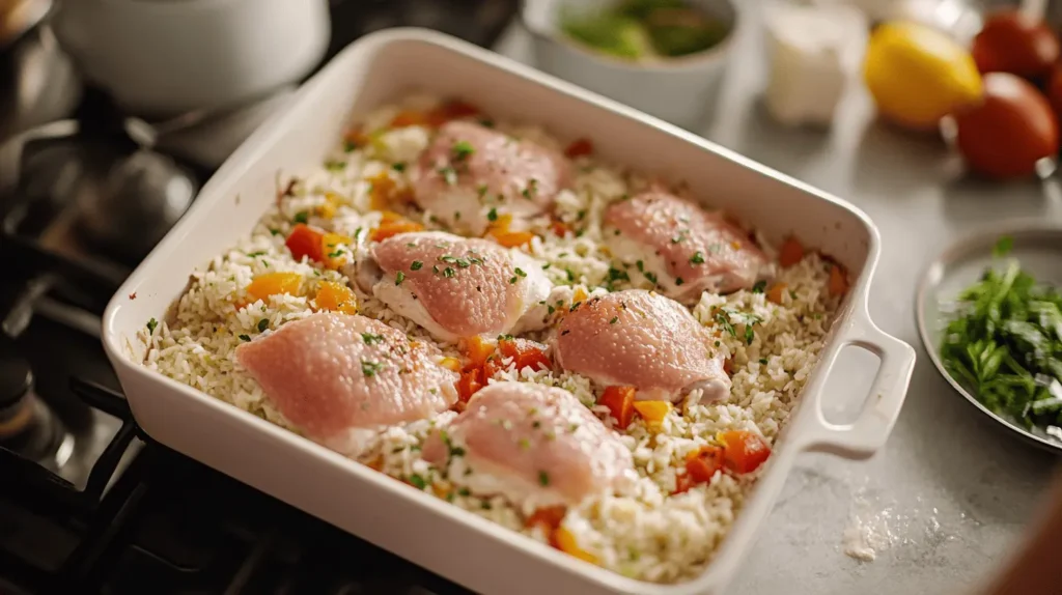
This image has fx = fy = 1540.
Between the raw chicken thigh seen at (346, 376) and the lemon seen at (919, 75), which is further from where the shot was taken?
Seen from the camera, of the lemon seen at (919, 75) and the raw chicken thigh seen at (346, 376) the further one is the lemon.

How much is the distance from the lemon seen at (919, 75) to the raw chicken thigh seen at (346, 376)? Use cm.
The actual distance between the lemon seen at (919, 75) and the raw chicken thigh seen at (346, 376) is close to 46.4 centimetres.

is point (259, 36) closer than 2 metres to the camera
Yes.

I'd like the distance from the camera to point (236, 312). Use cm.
The z-distance from the camera to point (236, 312) is 80.0 centimetres.

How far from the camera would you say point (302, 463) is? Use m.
In this image, the depth of point (302, 463) is roughly 0.713 metres.

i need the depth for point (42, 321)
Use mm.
Point (42, 321) sits 877 millimetres from the camera.

